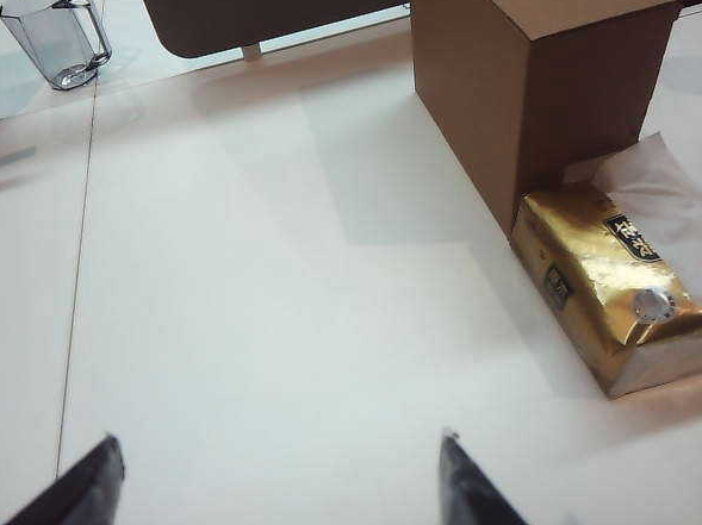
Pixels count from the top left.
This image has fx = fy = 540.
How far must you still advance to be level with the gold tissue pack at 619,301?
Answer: About 19.5 cm along the axis.
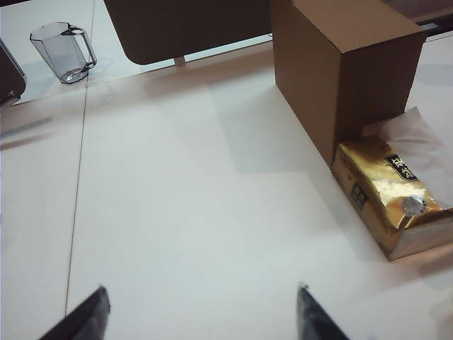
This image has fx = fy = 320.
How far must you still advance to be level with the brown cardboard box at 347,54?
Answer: About 26.6 cm along the axis.
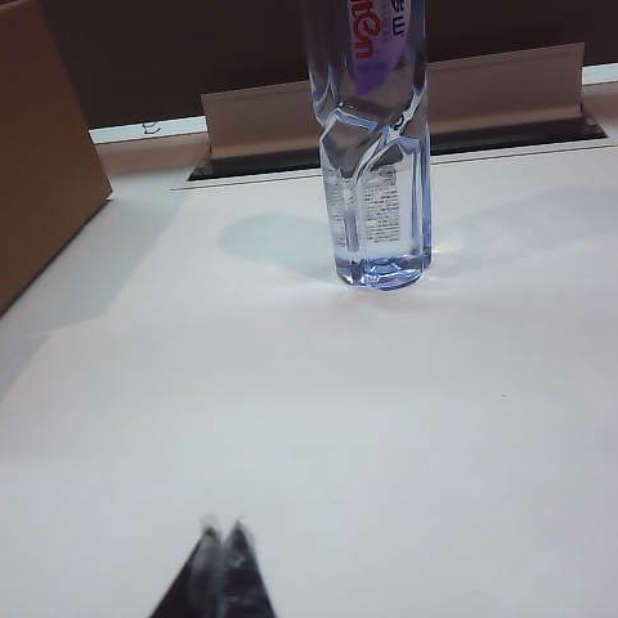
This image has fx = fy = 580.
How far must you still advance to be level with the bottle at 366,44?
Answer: About 24.3 cm along the axis.
